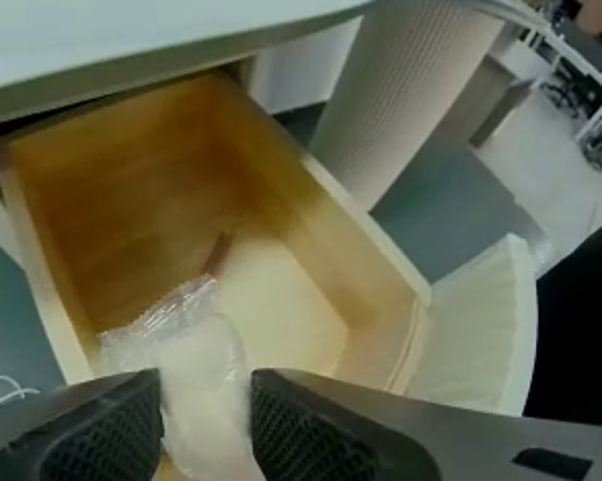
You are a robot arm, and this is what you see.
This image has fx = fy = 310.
Could you estimate how far the light wooden drawer seen at (132, 179) is from the camera (inches)? Round it. Tell me briefly.
It's about 12 in away.
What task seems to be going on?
The gripper seems to be putting a clear plastic bag into an open drawer or taking it out.
From the camera's point of view, which is nearer: the spot at (70, 360) or the open pale wooden drawer seen at (360, 255)? Tell me briefly.
The spot at (70, 360) is closest.
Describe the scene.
A dark gripper holds a clear plastic bag with something whitish in it over an open wooden drawer. The drawer has a pale curved front and holds a thin reddish-brown item. A ribbed light-coloured column stands beside it, with a room visible in the background.
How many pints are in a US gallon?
There are 8 US pints in a US gallon.
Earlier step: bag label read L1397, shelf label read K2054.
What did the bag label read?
L1397
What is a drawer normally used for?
Storing things
which is deeper the spot at (448, 120) or the spot at (393, 198)
Tell me briefly.
I'd go with the spot at (448, 120).
